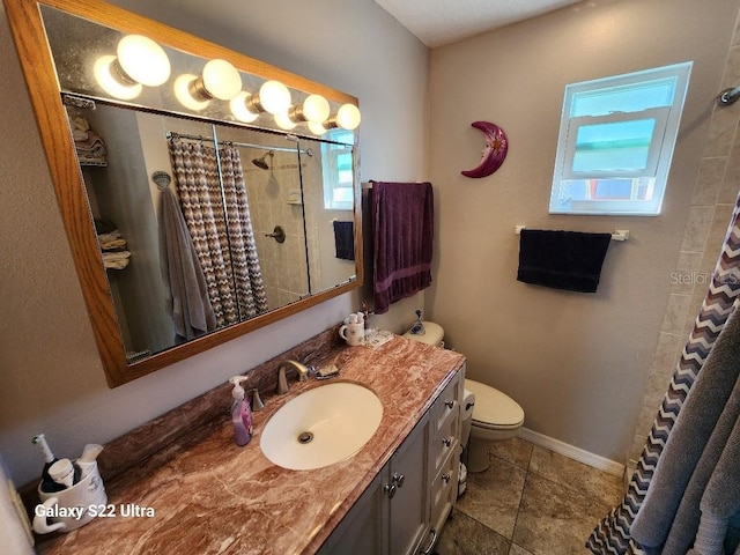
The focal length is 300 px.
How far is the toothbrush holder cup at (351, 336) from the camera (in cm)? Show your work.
Edge pixels: (339, 334), (365, 334)
Actual size: about 12.4 cm
Size in the image = 365 - 339 = 26 px
Distance from the camera = focal length * actual size / size in the image = 300 * 12.4 / 26 = 143.1 cm
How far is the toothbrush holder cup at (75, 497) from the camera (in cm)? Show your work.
Edge pixels: (32, 526), (105, 488)
Actual size: about 18.1 cm
Size in the image = sqrt((105 - 32)^2 + (526 - 488)^2) = 82 px
Distance from the camera = focal length * actual size / size in the image = 300 * 18.1 / 82 = 66.2 cm
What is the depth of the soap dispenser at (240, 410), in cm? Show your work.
Edge pixels: (237, 375), (244, 445)
Actual size: about 21.1 cm
Size in the image = sqrt((244 - 237)^2 + (445 - 375)^2) = 70 px
Distance from the camera = focal length * actual size / size in the image = 300 * 21.1 / 70 = 90.4 cm
